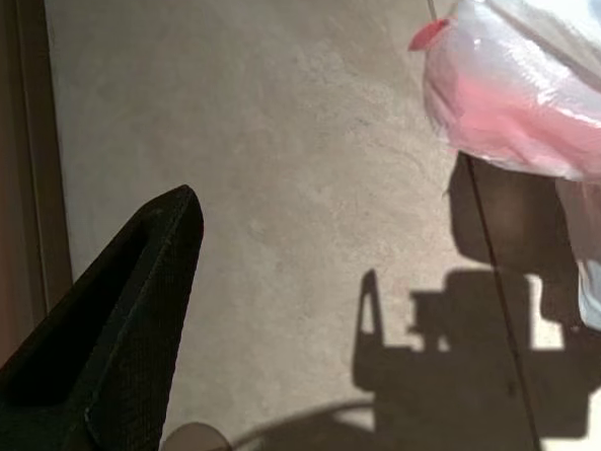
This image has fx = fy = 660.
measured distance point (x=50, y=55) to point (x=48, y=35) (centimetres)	1.6
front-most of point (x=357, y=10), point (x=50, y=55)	point (x=357, y=10)
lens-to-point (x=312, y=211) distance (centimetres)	42.6
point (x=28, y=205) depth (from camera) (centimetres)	48.1
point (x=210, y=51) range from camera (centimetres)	46.9
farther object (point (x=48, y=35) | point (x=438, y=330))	point (x=48, y=35)
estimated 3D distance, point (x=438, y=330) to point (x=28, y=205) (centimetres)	29.3
